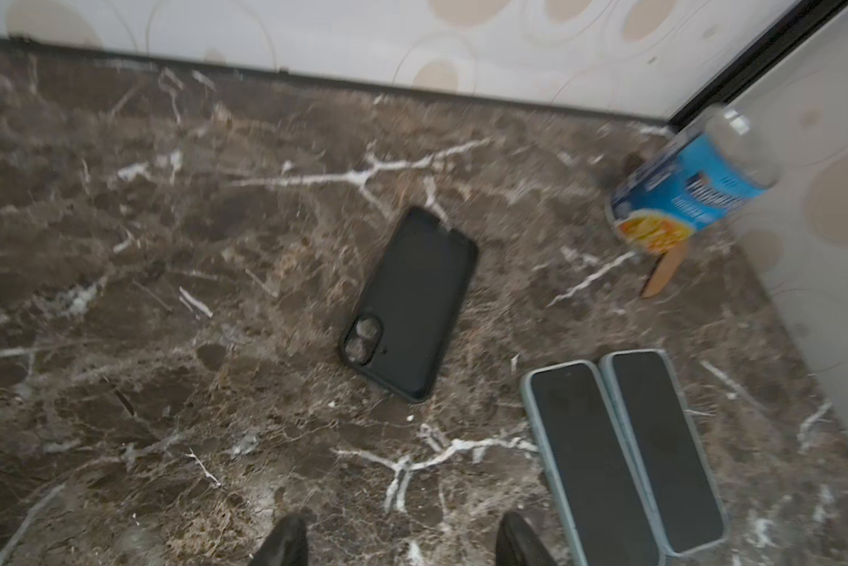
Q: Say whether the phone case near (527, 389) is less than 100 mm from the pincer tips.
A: nope
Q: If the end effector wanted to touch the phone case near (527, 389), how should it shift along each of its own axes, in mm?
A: right: 101 mm; down: 87 mm; forward: 176 mm
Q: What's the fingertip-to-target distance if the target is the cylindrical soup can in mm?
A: ~389 mm
